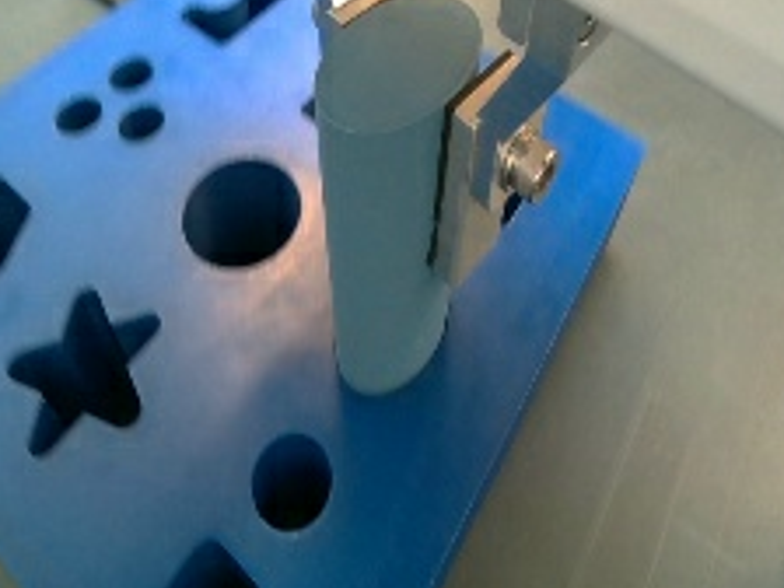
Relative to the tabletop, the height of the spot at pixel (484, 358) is 4.9 centimeters.
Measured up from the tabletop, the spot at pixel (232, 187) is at 3.9 centimeters.
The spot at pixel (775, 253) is 0.0 centimeters above the tabletop.
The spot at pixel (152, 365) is 4.9 centimeters above the tabletop.
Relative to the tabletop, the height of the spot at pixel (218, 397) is 4.9 centimeters.
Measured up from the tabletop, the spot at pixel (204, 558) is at 4.3 centimeters.
